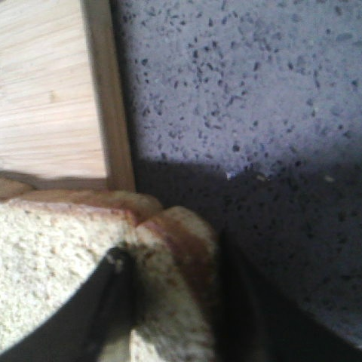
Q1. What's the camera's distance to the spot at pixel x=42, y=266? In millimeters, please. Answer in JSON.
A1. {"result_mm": 145}

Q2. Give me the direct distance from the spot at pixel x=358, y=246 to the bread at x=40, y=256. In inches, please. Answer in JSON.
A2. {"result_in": 4.4}

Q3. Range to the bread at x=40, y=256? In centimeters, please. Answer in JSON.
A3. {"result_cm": 14.4}

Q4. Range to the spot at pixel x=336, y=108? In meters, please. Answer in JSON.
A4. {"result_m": 0.112}

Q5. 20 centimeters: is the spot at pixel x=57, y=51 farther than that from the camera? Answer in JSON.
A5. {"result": false}

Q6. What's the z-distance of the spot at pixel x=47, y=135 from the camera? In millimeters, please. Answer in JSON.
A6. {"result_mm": 153}

